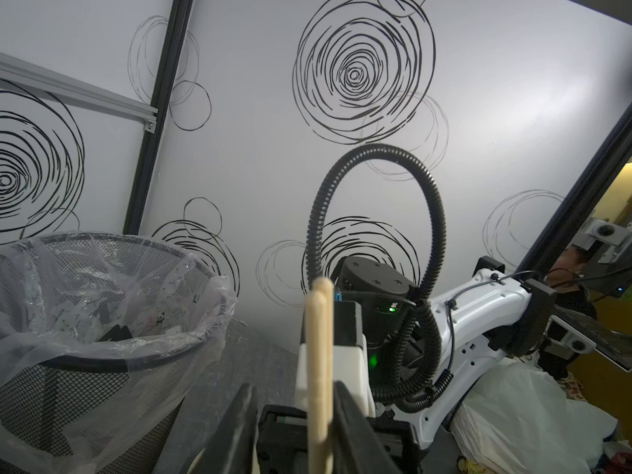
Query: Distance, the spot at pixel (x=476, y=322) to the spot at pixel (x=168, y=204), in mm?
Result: About 763mm.
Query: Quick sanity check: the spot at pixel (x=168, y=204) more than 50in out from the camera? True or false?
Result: False.
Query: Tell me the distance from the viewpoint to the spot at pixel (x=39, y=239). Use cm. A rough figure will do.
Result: About 27cm.
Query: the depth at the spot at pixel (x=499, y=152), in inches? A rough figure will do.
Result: About 26in.
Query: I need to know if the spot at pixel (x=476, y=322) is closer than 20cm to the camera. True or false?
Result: False.
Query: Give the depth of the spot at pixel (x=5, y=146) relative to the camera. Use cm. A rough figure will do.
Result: About 39cm.
